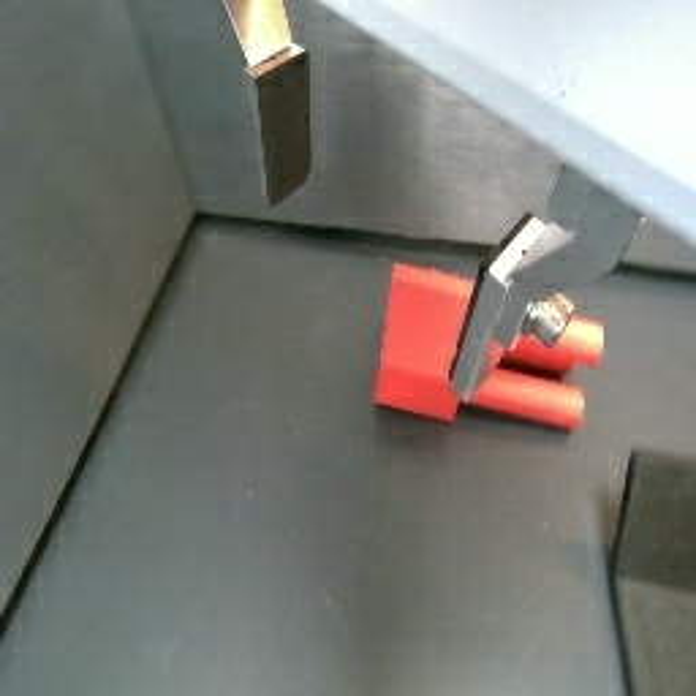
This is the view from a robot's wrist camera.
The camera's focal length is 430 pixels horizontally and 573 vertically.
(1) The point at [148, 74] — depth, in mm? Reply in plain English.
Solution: Relative to the camera, the point at [148, 74] sits at a depth of 292 millimeters.
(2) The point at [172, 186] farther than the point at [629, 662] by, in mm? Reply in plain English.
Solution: Relative to the camera, the point at [172, 186] is deeper than the point at [629, 662] by 128 millimeters.
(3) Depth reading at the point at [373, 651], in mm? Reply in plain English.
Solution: Looking through the camera, the point at [373, 651] is about 171 millimeters away.
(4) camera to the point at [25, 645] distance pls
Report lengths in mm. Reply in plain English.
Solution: From the viewpoint of this photo, the point at [25, 645] is 176 millimeters away.
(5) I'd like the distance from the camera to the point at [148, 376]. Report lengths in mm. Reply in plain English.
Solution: The point at [148, 376] has a depth from the camera of 241 millimeters.
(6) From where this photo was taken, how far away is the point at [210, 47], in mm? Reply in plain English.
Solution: The camera sees the point at [210, 47] at a depth of 289 millimeters.
